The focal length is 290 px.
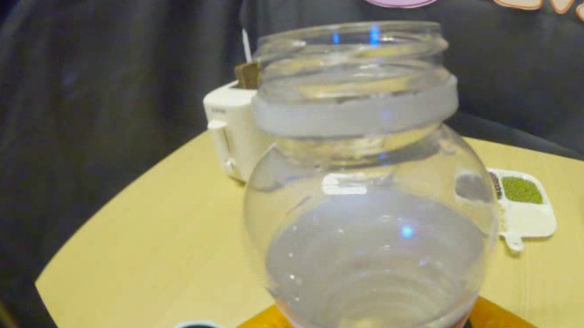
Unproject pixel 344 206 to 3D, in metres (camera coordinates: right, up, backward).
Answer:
(0.011, -0.011, -0.063)

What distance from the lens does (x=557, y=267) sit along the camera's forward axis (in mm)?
219

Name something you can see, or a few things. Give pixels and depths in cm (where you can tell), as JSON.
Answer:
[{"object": "wooden table", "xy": [146, 248]}, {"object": "white appliance", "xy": [232, 136], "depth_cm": 44.9}, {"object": "clear bottle", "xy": [370, 221]}]

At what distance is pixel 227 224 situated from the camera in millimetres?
426

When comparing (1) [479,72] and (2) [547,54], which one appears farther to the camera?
(1) [479,72]

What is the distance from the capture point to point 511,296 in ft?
0.706

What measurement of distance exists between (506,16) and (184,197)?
0.818 meters

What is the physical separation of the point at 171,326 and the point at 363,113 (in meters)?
0.369

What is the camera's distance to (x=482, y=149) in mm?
477

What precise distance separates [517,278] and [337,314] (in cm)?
31.2

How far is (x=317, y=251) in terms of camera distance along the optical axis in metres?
0.064

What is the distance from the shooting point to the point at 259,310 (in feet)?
0.943

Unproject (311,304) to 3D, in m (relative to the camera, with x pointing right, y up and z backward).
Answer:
(0.002, -0.040, -0.065)

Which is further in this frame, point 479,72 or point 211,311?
point 479,72

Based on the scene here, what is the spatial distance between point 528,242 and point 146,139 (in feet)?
3.564

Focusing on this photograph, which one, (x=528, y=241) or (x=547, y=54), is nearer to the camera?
(x=528, y=241)

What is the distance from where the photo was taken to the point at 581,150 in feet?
1.474

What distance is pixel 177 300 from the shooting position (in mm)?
317
